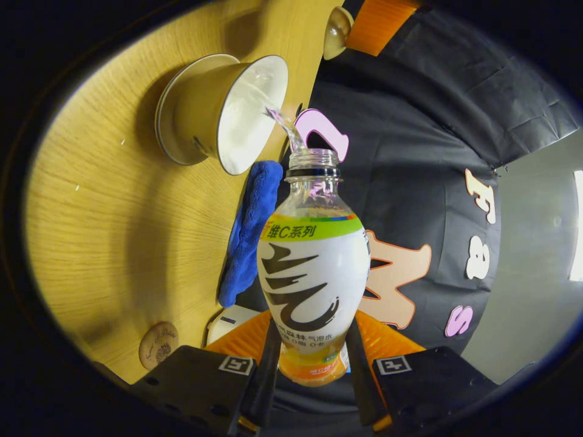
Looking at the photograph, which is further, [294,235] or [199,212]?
[199,212]

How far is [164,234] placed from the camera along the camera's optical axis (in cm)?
17.3

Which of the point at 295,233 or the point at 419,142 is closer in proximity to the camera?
the point at 295,233

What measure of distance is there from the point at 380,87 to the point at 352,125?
0.344 m

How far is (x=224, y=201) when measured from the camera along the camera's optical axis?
31.3 centimetres

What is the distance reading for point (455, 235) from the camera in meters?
0.661

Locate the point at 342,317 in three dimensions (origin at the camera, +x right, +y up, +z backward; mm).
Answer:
(24, -56, -82)

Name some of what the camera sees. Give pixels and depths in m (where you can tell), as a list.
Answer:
- coaster [158, 345]
- blue cloth [248, 231]: 0.401 m
- teacup [225, 110]
- water bottle [314, 273]
- table [110, 243]

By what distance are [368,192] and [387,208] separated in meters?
0.104

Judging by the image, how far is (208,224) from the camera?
0.276 metres

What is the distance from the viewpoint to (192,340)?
25.4cm

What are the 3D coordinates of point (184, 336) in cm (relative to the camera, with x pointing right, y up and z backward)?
(-18.6, -21.4, -22.6)

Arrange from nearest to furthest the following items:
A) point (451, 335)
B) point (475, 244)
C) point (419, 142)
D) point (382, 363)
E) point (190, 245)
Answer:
point (382, 363)
point (190, 245)
point (451, 335)
point (475, 244)
point (419, 142)

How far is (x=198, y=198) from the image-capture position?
225 millimetres

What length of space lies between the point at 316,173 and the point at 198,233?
0.739 feet

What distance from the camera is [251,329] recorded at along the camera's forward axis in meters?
0.097

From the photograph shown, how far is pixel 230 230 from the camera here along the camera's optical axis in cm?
38.0

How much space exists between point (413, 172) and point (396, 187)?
7.16 inches
